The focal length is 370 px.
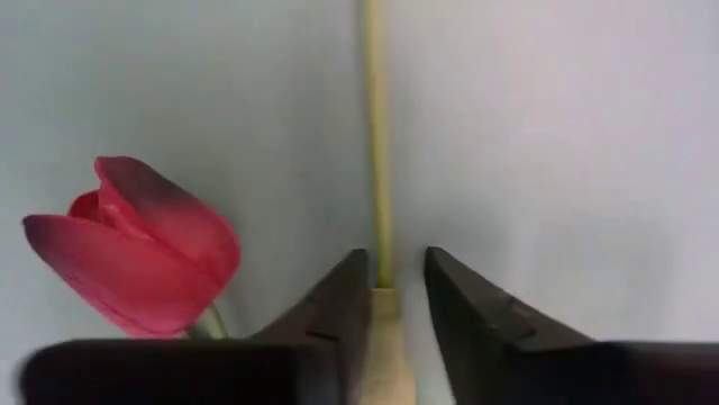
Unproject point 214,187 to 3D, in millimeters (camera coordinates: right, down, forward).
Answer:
(-43, -5, 104)

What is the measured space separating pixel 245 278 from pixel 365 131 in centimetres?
5.8

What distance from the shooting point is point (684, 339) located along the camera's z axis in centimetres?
9.9

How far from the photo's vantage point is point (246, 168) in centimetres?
10.1

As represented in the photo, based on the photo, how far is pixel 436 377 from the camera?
0.110m

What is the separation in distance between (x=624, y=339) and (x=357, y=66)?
0.105m

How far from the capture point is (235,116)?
9.7cm

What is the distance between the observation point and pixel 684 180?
3.47 inches

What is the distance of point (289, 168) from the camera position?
0.326 ft

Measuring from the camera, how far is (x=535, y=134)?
89 mm

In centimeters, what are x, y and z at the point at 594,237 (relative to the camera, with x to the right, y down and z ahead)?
(6.1, 0.9, 9.5)

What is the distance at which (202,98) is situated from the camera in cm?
9.7

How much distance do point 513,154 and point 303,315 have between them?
64 mm

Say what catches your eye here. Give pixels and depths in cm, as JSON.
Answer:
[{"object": "red tulip", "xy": [134, 243], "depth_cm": 7.6}]

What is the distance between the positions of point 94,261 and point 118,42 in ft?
0.194
